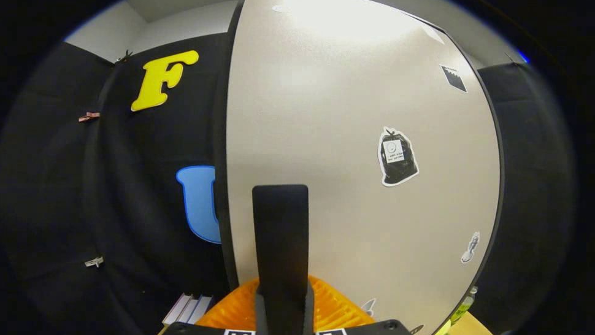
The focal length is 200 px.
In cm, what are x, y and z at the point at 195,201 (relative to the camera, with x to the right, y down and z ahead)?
(-33.0, 11.8, 58.6)

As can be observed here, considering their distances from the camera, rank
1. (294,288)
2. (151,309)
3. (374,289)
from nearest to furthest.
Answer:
1. (294,288)
2. (374,289)
3. (151,309)

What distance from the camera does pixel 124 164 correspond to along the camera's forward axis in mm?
546

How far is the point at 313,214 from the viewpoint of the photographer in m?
0.145

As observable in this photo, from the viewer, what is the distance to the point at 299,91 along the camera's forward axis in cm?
15.1

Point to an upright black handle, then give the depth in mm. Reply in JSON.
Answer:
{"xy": [280, 237], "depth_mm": 105}

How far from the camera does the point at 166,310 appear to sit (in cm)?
50.7

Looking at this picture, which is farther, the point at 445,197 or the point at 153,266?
the point at 153,266

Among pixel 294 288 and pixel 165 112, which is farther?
pixel 165 112

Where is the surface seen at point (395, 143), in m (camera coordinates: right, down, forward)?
(0.083, -0.025, 0.155)

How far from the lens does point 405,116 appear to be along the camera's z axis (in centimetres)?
15.9

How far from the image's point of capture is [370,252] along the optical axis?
0.149 metres

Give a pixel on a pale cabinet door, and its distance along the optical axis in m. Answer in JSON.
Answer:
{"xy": [356, 120], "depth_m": 0.153}

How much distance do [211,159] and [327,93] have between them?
0.566 metres

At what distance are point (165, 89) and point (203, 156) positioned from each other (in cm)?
37.0

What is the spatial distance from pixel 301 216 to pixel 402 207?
0.332 ft

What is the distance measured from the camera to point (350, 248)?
147 millimetres

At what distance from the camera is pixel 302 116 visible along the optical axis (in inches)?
5.90

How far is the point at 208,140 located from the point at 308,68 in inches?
22.39
